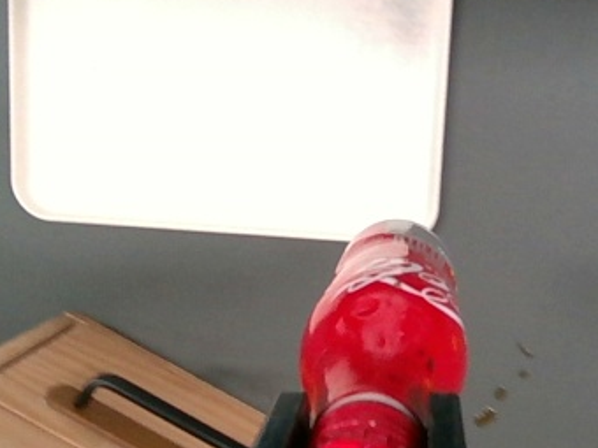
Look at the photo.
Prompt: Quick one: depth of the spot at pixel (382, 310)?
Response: 18.1 centimeters

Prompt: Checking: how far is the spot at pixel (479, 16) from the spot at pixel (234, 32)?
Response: 21.0 centimeters

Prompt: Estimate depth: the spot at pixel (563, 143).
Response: 55.8 centimeters

